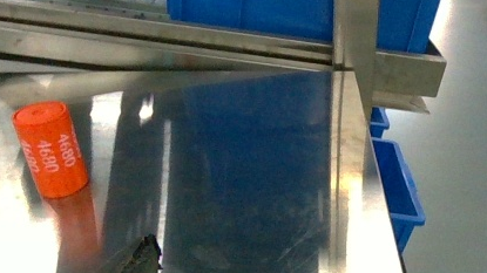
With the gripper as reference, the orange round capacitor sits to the left.
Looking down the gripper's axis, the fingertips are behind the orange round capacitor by 0.29 m.
